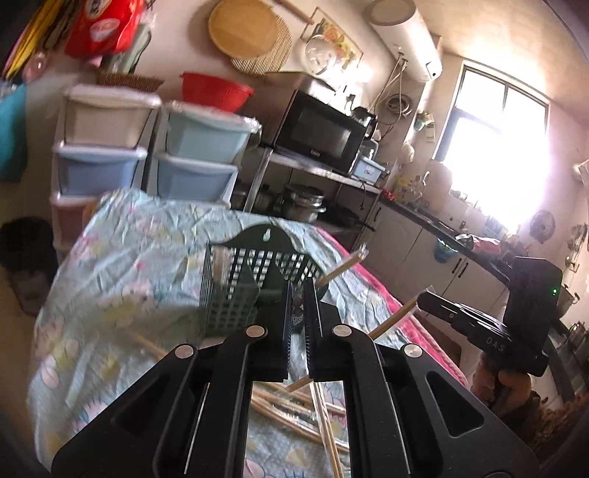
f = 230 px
- farther from camera: the dark green slotted basket near (x=236, y=294) or the chopsticks near (x=394, y=318)?
- the dark green slotted basket
- farther from camera: the spot at (x=376, y=246) or the spot at (x=133, y=195)?
- the spot at (x=376, y=246)
- farther from camera: the spot at (x=300, y=425) or the spot at (x=417, y=208)?
- the spot at (x=417, y=208)
- farther from camera: the spot at (x=232, y=45) or the spot at (x=360, y=313)?
- the spot at (x=232, y=45)
